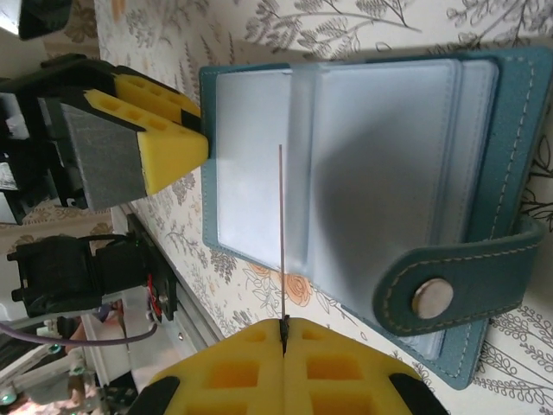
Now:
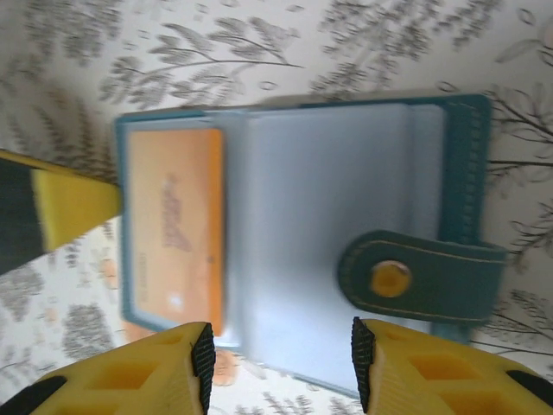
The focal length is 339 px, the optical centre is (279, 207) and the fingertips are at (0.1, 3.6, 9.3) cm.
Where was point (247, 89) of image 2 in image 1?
[361, 48]
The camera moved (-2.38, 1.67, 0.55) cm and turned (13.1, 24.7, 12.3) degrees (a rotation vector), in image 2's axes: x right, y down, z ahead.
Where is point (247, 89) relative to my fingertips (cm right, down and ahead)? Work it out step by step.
Match in image 1: (361, 48)
Lens distortion: small
Without the rotation = (361, 48) rotated by (-13.1, -24.7, -12.3) degrees = (187, 137)
Shift in x = 187 - 247 = -60 px
Pixels from centre = 187 - 279 = -92 px
Depth = (focal length · move right - pixels from centre · move ahead) / shift = (339 · (-2.38) - (-92) · 0.55) / (-60) = (-806.82 - (-50.6)) / (-60) = -756.22 / (-60) = 12.6 cm
Right of the camera = (x - centre x) · depth / focal length = (247 - 279) · 12.6 / 339 = -1.2 cm
Down from the camera = (y - centre y) · depth / focal length = (89 - 207) · 12.6 / 339 = -4.4 cm
Offset = (right, down, depth) - fingertips = (-1.2, -4.4, 12.6) - (0.1, 3.6, 9.3) = (-1.3, -8.0, 3.3) cm
Is that point where the fingertips would close? no
